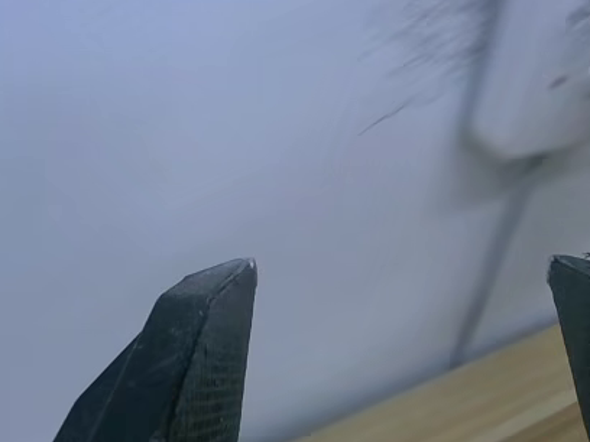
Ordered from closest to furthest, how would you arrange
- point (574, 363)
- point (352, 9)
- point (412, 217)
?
1. point (574, 363)
2. point (352, 9)
3. point (412, 217)

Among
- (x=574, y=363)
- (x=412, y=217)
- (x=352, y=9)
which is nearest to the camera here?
(x=574, y=363)

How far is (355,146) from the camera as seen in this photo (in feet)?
0.739

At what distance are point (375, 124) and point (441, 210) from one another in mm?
71

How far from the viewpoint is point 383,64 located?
207 mm

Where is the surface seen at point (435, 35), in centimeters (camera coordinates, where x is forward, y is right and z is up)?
(20.8, 5.2, 6.9)

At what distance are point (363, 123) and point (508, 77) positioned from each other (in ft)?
0.184

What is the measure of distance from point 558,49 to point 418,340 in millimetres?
203

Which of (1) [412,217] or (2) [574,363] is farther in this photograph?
(1) [412,217]

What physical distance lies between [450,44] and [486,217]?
0.110 meters

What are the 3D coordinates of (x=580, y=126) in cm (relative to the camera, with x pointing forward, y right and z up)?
(23.4, 12.3, 4.1)

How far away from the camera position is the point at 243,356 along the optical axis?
91 mm

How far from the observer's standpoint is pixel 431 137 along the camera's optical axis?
23.7cm

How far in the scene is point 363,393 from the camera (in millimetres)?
360

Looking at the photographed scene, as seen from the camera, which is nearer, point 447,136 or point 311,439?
point 447,136

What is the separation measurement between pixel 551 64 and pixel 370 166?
8.0cm

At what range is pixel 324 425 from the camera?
0.362 meters

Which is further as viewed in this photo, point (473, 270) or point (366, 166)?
point (473, 270)

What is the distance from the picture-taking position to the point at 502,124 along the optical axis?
0.216 metres

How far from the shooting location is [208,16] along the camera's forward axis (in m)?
0.176

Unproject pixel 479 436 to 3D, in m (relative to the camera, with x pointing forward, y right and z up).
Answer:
(0.320, 0.107, -0.126)

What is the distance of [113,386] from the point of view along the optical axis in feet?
0.219

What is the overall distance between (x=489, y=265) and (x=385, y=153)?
0.133 meters
